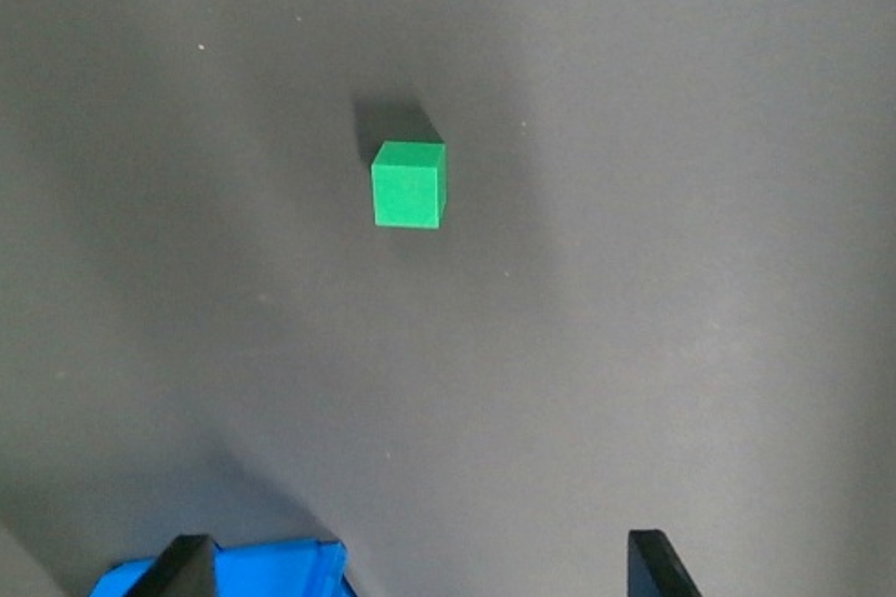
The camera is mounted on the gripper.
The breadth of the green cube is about 0.038 m.
